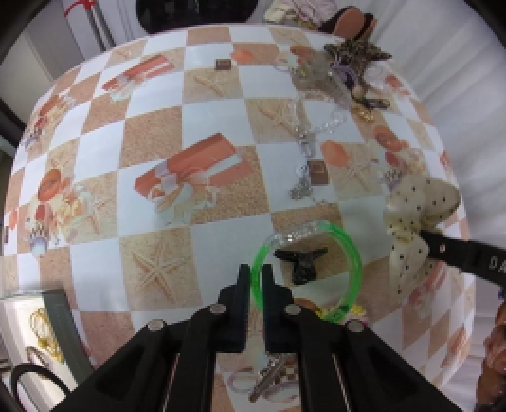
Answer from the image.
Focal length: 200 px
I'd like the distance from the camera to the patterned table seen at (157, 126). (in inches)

6.9 in.

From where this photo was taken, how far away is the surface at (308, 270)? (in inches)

5.6 in.

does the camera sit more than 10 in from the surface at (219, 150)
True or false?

False.

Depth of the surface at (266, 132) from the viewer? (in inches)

7.4 in.

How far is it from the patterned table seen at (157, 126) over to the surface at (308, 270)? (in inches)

7.6 in.

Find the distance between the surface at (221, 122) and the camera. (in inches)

7.3 in.

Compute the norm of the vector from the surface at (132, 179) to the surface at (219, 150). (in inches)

3.4 in.

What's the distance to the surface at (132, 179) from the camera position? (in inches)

6.3 in.

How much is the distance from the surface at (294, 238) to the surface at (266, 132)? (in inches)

4.2 in.

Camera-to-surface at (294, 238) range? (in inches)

5.5 in.

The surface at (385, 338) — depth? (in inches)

5.9 in.

